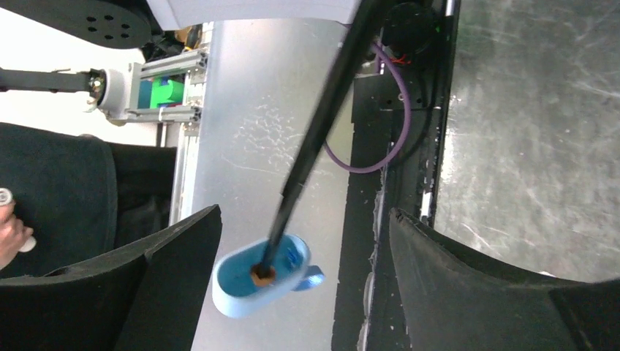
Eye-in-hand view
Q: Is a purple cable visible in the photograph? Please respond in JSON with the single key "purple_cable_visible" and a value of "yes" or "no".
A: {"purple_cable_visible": "yes"}
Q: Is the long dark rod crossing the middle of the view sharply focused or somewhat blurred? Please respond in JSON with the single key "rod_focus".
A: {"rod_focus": "somewhat blurred"}
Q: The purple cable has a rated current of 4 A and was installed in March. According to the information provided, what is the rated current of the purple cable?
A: The rated current of the purple cable is 4 A.
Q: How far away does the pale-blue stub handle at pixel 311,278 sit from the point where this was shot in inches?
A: 7.3 inches.
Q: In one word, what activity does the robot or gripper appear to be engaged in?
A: Manipulation
